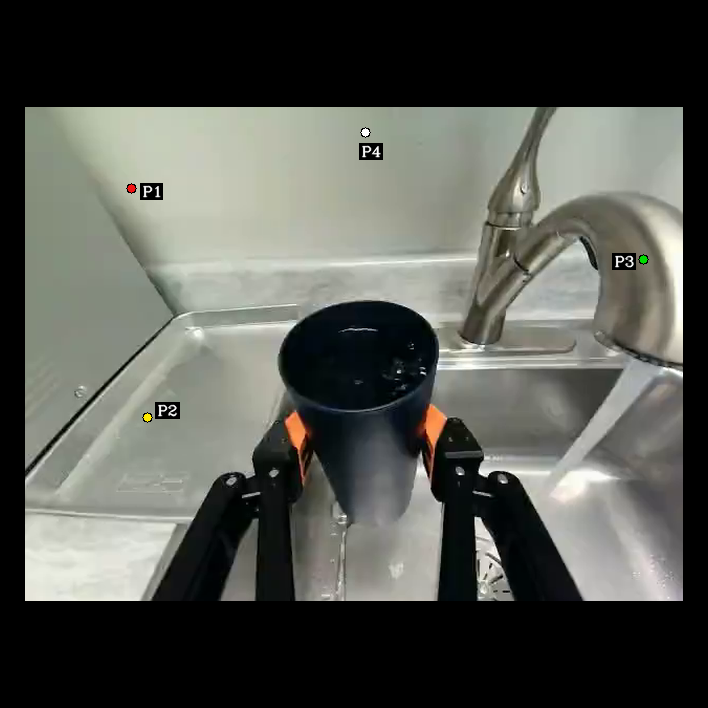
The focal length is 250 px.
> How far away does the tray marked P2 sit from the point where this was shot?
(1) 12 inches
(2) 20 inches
(1) 12 inches
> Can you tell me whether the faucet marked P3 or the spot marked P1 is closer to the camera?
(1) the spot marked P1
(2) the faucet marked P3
(2) the faucet marked P3
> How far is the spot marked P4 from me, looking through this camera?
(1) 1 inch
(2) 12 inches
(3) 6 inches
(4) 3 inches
(2) 12 inches
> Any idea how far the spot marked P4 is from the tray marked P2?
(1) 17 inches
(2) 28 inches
(1) 17 inches
